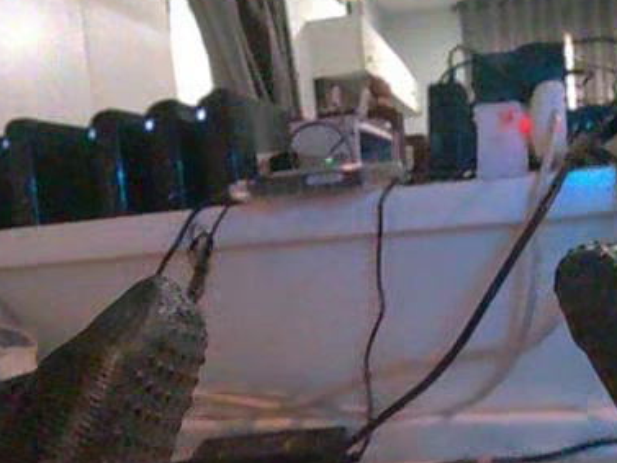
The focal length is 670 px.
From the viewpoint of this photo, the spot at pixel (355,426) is 564 millimetres away.
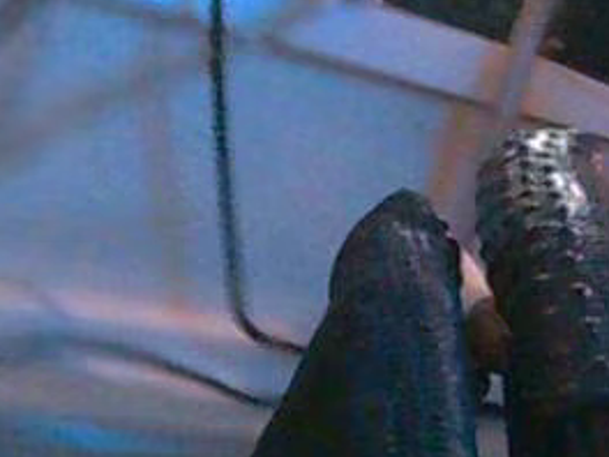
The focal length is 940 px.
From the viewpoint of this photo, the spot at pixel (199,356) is 526 millimetres away.
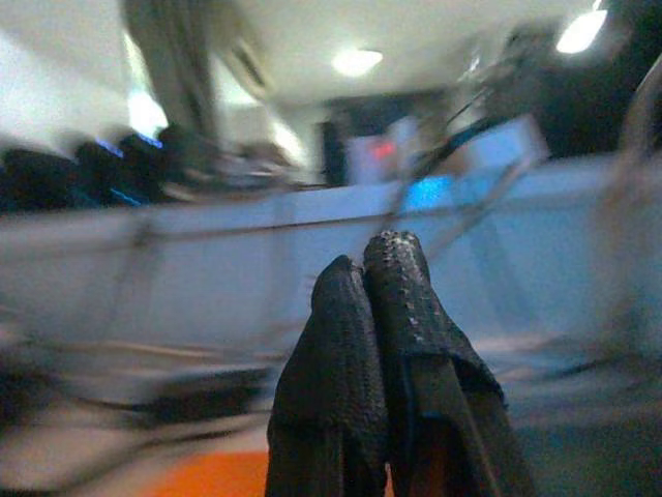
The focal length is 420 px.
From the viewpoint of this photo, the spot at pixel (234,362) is 496 millimetres away.
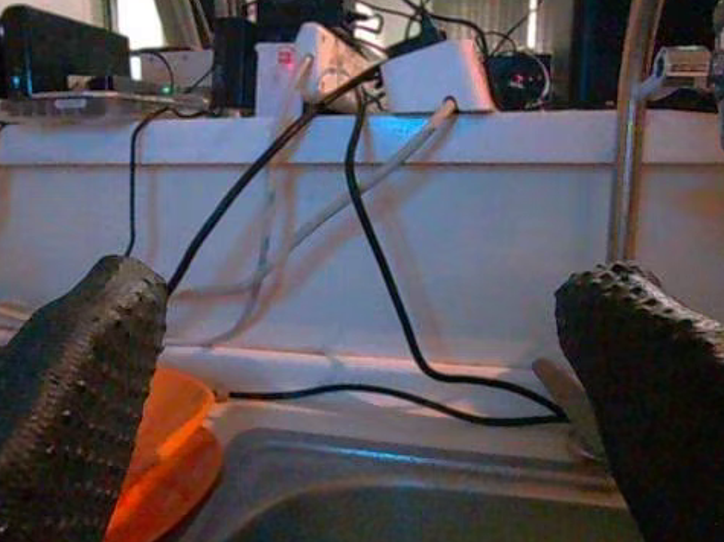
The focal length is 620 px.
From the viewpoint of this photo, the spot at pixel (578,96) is 512 millimetres away.
